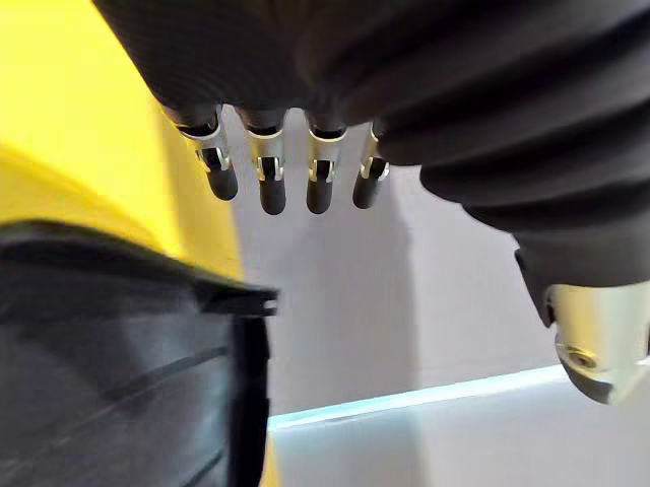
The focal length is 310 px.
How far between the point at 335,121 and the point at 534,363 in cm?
86.9

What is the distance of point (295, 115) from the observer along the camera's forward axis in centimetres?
71.1

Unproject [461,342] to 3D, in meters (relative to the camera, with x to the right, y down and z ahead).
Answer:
(0.304, 0.212, 0.733)

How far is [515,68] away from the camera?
4.6 centimetres

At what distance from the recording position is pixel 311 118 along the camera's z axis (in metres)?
0.10

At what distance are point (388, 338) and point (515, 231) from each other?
66.9cm

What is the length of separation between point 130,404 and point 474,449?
0.82 metres

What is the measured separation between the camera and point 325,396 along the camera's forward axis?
2.296ft

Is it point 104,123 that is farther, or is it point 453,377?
point 453,377

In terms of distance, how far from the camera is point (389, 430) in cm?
70.8

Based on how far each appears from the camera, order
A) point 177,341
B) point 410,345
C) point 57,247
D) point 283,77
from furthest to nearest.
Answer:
point 410,345 → point 177,341 → point 57,247 → point 283,77

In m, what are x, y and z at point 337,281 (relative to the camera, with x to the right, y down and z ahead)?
(0.009, 0.065, 0.710)

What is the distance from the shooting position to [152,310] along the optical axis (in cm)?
13.7

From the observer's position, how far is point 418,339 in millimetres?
725

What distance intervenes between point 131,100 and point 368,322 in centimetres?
61.3

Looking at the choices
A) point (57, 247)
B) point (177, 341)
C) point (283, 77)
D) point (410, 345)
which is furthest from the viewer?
point (410, 345)

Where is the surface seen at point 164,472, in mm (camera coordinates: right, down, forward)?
(-77, 99, 139)

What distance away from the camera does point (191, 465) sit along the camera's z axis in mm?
156

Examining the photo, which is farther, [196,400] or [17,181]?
[196,400]

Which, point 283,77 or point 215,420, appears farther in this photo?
point 215,420

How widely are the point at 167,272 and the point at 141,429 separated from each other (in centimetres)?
6.4

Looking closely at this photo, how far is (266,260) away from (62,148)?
566 mm

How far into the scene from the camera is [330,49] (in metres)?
0.05
